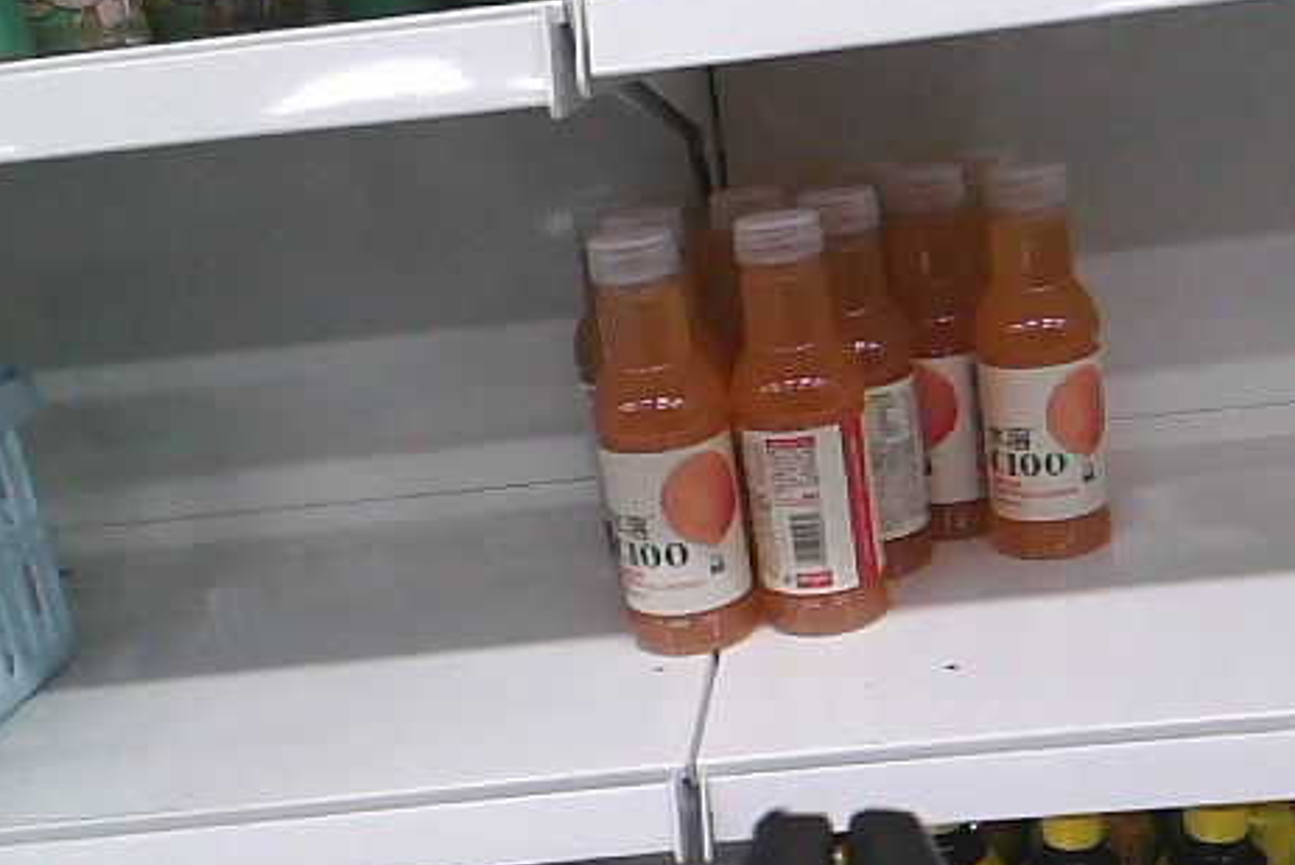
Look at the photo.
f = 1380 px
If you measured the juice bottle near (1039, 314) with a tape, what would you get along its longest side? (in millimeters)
199 mm
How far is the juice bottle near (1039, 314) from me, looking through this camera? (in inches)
26.9 in
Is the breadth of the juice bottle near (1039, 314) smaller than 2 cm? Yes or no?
no
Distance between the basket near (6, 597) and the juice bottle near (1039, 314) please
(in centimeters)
52.2 cm
